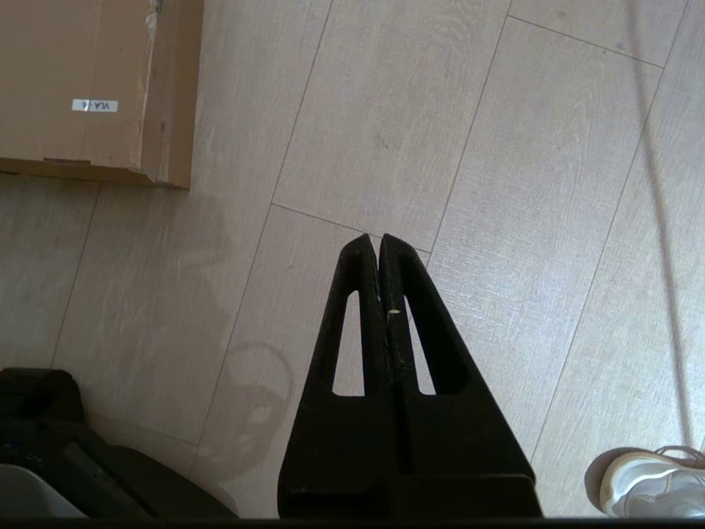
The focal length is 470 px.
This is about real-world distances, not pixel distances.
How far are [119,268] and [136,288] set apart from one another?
32 mm

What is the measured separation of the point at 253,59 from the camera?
21.61 inches

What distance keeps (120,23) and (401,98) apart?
302 millimetres

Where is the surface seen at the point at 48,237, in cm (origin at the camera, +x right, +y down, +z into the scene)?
(-37.1, -3.3, 56.3)

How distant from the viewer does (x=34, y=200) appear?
1.830 ft

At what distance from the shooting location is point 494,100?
1.844 ft

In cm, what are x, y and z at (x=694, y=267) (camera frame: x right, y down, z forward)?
(42.2, 0.4, 59.2)

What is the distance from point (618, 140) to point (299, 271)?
415 millimetres

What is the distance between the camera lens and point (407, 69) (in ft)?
1.818

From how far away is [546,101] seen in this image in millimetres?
564

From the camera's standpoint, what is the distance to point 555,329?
0.593 m

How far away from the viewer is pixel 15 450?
1.098 feet

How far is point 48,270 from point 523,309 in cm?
58.7

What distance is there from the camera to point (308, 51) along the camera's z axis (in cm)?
54.9
